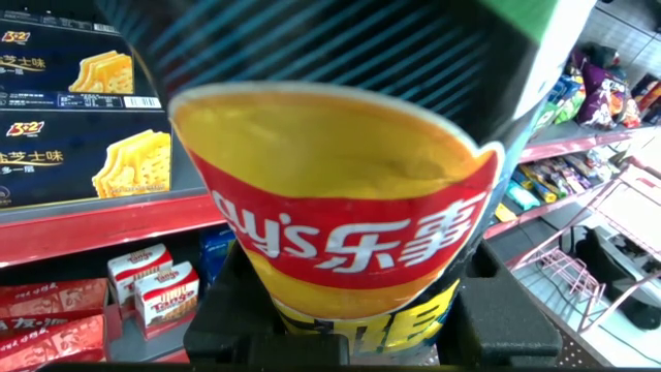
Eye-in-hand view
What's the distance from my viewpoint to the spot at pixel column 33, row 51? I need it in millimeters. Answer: Close to 400 mm.
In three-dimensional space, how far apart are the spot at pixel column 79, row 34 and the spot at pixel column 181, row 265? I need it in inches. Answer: Around 18.6 in.
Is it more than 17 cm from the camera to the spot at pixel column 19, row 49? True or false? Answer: True.
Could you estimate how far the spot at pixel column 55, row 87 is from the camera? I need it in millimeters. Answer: It's 438 mm away.
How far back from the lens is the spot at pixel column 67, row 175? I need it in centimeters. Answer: Depth: 33.1 cm.
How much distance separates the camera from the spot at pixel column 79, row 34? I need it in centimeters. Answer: 41.3 cm, roughly.
